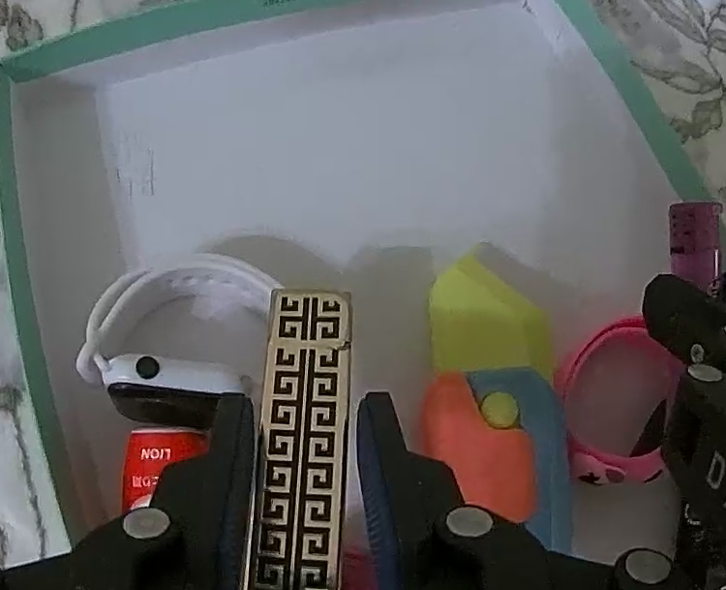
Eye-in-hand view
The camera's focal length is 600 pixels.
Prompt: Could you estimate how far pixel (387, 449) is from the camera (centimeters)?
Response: 9.8 cm

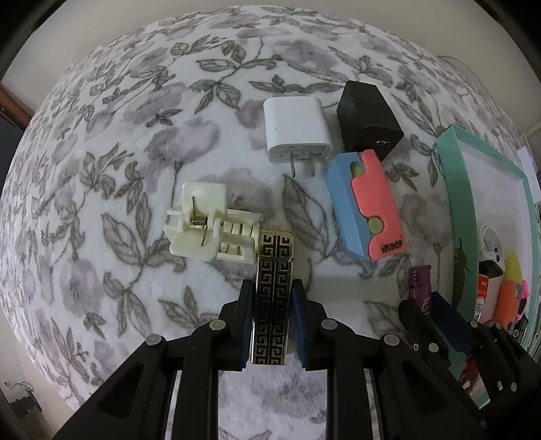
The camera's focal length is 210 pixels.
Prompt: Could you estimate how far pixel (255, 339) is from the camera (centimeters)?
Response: 10.4 cm

